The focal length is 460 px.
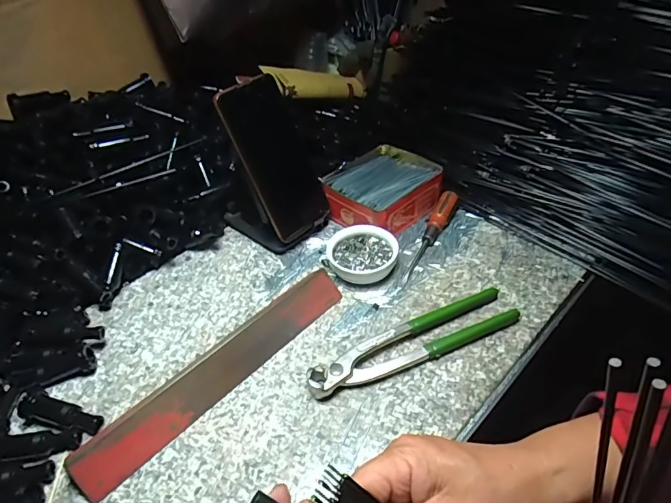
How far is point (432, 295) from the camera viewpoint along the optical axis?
45.8 cm

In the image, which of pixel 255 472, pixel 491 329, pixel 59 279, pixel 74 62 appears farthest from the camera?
pixel 74 62

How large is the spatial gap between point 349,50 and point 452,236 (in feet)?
1.421

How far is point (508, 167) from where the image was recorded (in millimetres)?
563

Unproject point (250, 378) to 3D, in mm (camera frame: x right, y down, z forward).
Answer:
(-74, 110, 397)

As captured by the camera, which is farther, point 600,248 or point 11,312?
point 600,248

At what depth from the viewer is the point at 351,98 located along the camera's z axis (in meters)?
0.741

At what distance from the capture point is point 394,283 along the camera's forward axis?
0.472 meters

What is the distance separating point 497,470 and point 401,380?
139 millimetres

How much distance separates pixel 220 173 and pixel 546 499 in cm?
47.2

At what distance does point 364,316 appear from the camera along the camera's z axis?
440 mm

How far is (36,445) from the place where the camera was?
0.349m

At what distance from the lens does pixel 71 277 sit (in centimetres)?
46.2

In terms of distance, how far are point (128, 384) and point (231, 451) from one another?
12.0 centimetres

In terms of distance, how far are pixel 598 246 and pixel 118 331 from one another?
49.9 cm

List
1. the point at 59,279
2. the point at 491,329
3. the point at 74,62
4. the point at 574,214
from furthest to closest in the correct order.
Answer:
1. the point at 74,62
2. the point at 574,214
3. the point at 59,279
4. the point at 491,329

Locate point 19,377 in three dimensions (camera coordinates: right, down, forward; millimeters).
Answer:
(-274, 110, 399)

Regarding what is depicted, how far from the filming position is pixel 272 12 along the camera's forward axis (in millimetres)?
647

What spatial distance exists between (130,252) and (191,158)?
135 mm

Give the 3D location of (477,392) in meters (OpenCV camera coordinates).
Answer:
(0.115, 0.115, 0.373)

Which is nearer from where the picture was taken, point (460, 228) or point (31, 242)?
point (31, 242)

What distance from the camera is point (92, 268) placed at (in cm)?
47.2
